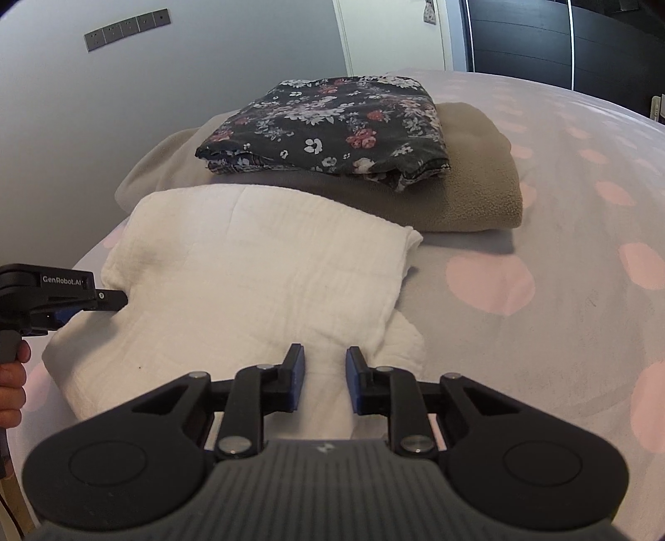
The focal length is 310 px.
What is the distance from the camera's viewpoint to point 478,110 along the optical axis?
315mm

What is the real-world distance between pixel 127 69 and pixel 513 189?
1455mm

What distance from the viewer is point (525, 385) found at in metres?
0.14

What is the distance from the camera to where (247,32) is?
4.201ft

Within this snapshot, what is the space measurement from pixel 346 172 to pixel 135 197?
318 millimetres

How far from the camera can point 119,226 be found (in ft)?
1.41

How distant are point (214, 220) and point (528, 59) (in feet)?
7.72

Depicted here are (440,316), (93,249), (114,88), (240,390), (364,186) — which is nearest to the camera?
(240,390)

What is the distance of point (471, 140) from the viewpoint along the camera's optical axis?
235 mm

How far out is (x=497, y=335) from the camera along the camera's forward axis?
17.2cm

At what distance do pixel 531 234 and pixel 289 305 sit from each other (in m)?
0.22

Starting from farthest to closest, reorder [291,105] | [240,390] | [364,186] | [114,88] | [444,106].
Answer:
[114,88], [444,106], [291,105], [364,186], [240,390]

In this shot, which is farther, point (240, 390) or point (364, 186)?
point (364, 186)

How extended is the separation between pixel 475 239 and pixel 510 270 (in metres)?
0.04

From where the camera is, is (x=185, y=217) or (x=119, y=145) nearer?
(x=185, y=217)

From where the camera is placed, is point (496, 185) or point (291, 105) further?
point (291, 105)

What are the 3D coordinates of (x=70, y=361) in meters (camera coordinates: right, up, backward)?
(-0.180, -0.057, -0.158)

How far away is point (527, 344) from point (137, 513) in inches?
7.93

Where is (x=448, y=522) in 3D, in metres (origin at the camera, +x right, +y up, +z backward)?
(0.019, -0.038, -0.035)

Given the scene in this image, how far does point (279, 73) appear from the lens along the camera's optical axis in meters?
1.60

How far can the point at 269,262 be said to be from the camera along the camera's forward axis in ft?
0.57

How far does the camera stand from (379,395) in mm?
93

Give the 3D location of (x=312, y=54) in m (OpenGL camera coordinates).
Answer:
(-0.105, 1.556, -1.754)
